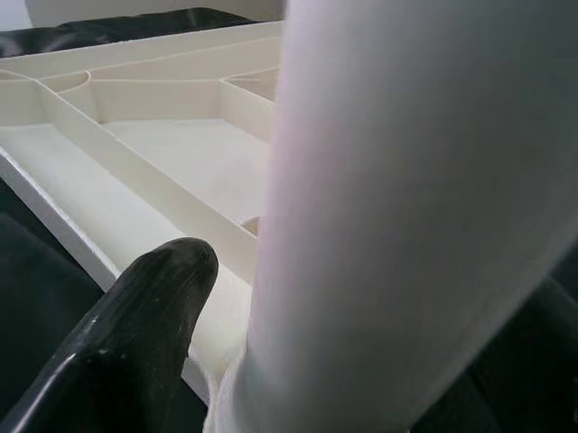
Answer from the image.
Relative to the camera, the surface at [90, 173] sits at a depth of 19.7 centimetres.
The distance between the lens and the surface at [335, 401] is 6.4 centimetres.
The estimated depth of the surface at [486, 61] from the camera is 4.2 centimetres.
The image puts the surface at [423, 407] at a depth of 6.7 centimetres.
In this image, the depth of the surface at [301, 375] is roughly 6.5 centimetres.
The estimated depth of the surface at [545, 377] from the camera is 6.1 centimetres.
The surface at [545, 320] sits 6.1 centimetres from the camera.
